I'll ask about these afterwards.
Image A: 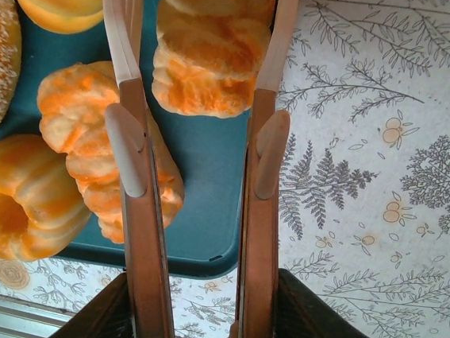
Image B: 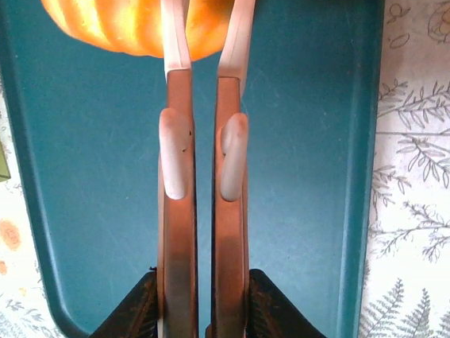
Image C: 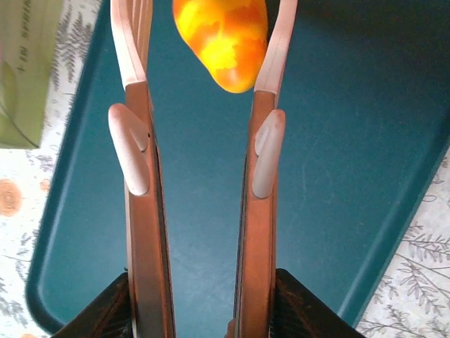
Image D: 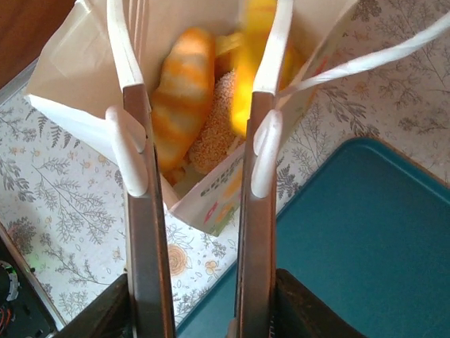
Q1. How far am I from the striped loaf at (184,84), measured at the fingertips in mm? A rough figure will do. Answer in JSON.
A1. {"result_mm": 203}

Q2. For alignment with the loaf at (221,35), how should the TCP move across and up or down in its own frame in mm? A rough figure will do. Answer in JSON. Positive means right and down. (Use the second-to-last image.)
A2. {"right_mm": 13, "down_mm": -67}

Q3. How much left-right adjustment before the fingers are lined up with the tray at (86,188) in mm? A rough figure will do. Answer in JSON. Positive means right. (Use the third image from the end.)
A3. {"right_mm": -93}

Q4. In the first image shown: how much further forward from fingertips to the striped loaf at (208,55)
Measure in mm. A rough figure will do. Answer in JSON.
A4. {"result_mm": 87}

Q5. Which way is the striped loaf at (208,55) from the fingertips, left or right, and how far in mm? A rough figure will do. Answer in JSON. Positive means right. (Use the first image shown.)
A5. {"right_mm": 3}

